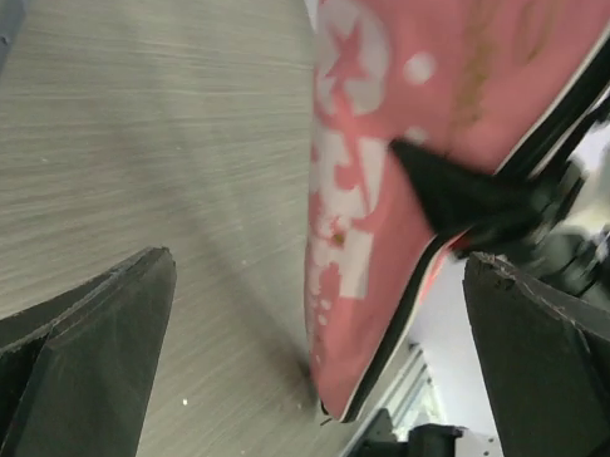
<question>Camera view: the bag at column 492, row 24 left or right of the gripper?</question>
<answer>Right, I think.</answer>
<question>would 300 mm of forward travel leave the gripper short of the bag</question>
<answer>no</answer>
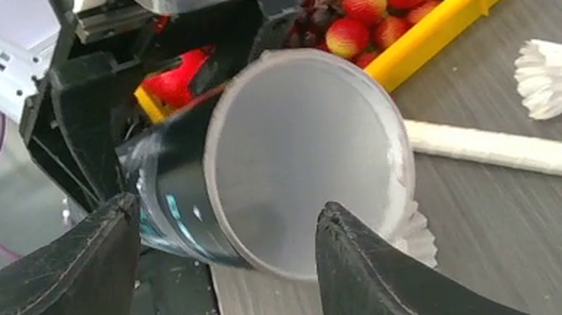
<question>Camera view: the white feather shuttlecock at column 555, row 74 left or right of the gripper?</question>
<answer>Right, I think.</answer>
<question>would 520 mm of forward travel leave the gripper short of the white feather shuttlecock at column 555, row 74</question>
<answer>no</answer>
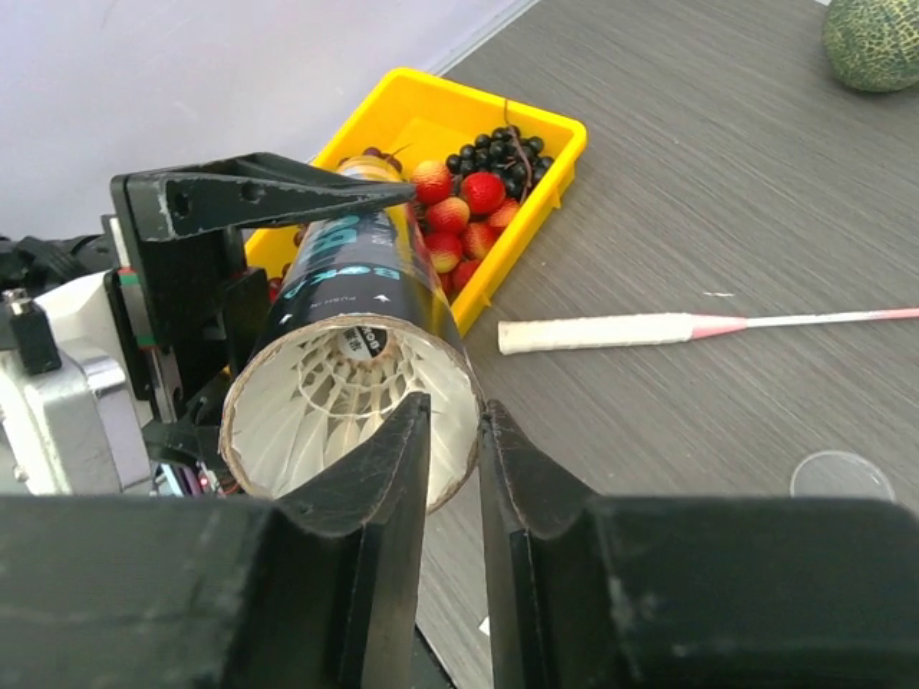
<question>Camera view: the white feather shuttlecock left or right of the gripper?</question>
<answer>Left, I think.</answer>
<question>would 130 mm of forward travel leave the gripper short of the racket handle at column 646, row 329</question>
<answer>yes</answer>
